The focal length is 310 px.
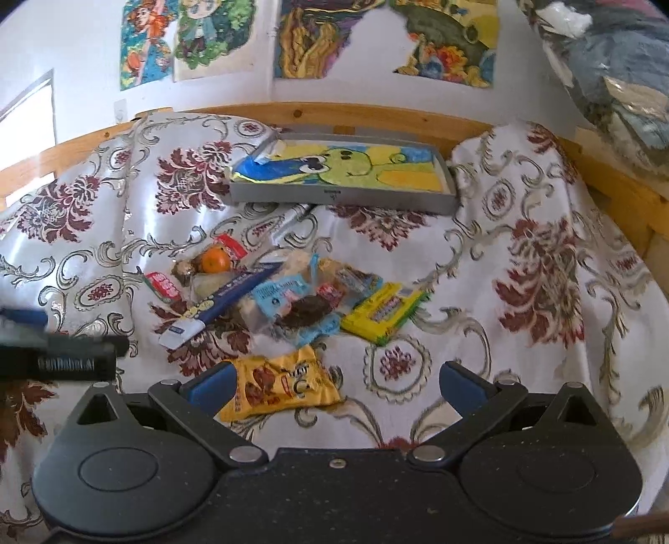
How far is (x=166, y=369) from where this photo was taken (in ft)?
0.85

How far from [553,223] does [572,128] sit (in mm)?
540

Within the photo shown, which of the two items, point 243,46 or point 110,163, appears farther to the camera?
point 243,46

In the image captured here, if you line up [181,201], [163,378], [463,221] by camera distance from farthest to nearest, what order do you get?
1. [181,201]
2. [463,221]
3. [163,378]

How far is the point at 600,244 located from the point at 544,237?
0.10m

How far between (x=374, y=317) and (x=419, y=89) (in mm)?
598

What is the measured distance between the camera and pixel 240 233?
1.450 feet

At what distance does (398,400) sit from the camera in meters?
0.24

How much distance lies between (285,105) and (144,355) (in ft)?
1.99

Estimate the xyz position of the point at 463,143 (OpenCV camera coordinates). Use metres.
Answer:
(0.247, -0.286, 0.535)

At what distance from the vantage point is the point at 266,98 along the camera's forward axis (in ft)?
2.21

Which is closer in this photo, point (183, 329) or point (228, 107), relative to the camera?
point (183, 329)

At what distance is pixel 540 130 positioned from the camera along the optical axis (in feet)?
1.42

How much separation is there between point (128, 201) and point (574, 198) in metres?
0.68

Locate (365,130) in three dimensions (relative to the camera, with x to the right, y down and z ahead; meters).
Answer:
(0.060, -0.350, 0.631)

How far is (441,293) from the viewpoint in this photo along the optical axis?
360mm

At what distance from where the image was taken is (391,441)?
21.5 cm

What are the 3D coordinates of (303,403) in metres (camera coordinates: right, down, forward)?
(-0.028, 0.092, 0.238)

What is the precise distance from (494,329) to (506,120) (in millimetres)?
611

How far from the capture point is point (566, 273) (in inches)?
9.68

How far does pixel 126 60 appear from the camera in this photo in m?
0.61

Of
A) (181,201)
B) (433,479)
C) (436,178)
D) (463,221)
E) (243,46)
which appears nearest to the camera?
(433,479)

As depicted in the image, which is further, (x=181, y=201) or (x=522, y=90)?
(x=522, y=90)
